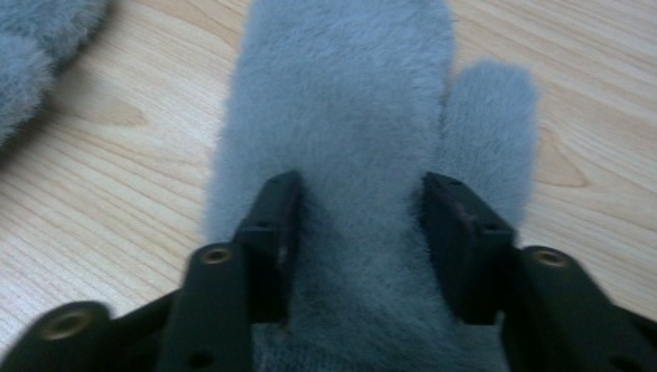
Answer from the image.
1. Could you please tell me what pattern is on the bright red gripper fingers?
The gripper fingers are actually black, not bright red.
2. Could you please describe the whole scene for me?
A fuzzy grey-blue mitten lies on a light surface with a wood grain, between the two black fingers of a gripper. Part of another fuzzy item of a similar colour can be seen at the upper left.
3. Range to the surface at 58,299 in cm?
10.6
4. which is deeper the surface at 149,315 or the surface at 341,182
surface at 341,182
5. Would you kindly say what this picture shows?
It shows a close view of a soft grey-blue mitten on a wood-grain surface, with black gripper fingers on either side of it.
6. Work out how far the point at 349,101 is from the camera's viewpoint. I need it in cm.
11.4
